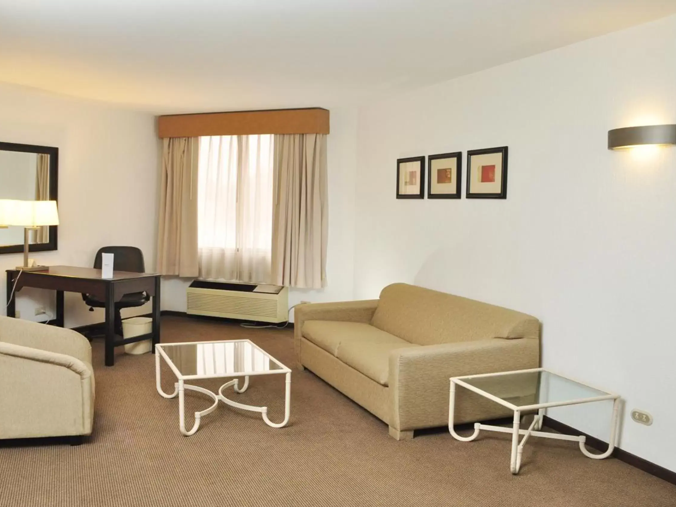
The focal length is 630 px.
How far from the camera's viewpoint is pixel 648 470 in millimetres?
3083

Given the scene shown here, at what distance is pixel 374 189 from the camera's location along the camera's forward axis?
562cm

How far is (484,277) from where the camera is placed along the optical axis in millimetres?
4213

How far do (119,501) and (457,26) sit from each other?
275cm

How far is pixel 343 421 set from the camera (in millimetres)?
3757

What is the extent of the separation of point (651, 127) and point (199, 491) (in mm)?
2653

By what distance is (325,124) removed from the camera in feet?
19.5

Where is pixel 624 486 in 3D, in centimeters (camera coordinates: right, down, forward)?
(133, 108, 294)

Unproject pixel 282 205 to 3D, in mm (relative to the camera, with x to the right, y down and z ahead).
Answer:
(-545, -467, 6105)

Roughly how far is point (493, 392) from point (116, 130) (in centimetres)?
461

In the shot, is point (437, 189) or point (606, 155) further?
point (437, 189)

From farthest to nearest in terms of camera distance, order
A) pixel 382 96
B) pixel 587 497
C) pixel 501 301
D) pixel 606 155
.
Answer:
pixel 382 96, pixel 501 301, pixel 606 155, pixel 587 497

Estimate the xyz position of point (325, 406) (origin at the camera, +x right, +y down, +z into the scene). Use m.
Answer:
(-0.08, 0.98, 4.03)

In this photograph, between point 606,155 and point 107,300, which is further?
point 107,300

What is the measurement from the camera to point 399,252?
17.1 ft

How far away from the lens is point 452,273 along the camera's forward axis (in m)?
4.54

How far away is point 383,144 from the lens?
5465mm

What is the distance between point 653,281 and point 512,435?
1086mm

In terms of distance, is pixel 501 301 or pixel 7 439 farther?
pixel 501 301

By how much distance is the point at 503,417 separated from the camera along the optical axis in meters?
3.77

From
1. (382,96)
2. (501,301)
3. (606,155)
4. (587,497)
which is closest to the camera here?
(587,497)

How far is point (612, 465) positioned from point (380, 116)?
340 cm

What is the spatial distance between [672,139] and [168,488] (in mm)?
2789
